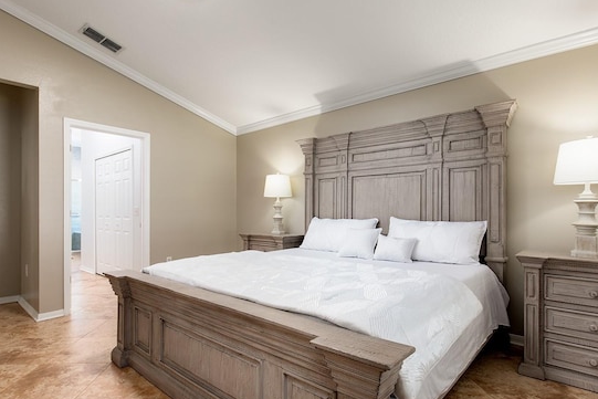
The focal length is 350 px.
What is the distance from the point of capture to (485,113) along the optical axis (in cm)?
289

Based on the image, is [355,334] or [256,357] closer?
[355,334]

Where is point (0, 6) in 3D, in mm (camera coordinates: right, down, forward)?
(-2753, -1782, 3104)

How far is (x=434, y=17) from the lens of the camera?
8.53ft

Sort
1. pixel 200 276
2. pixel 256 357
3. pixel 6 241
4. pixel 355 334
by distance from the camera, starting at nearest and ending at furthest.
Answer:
pixel 355 334 < pixel 256 357 < pixel 200 276 < pixel 6 241

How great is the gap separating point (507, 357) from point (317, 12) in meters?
2.98

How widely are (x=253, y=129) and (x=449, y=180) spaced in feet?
9.13

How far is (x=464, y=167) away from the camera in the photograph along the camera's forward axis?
3.08m

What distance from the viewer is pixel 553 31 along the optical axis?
103 inches

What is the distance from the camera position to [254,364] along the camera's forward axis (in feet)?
4.83

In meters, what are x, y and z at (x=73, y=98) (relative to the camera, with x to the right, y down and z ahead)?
(-2.37, -1.05, 3.55)

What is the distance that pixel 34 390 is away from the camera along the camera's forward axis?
6.53 ft

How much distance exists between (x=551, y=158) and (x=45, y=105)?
4.53m

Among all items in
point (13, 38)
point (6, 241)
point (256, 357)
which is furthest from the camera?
point (6, 241)

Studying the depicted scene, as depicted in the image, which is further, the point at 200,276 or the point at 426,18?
the point at 426,18

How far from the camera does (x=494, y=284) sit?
102 inches

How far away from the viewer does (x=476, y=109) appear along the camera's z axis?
295 cm

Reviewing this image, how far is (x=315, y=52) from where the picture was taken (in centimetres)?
320

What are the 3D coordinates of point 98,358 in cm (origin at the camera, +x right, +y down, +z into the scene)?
(-146, 116, 243)

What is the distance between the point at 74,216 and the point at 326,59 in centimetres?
824

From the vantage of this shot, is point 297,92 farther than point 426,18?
Yes

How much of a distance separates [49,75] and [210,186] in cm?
220

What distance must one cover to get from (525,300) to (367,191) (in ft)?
5.57
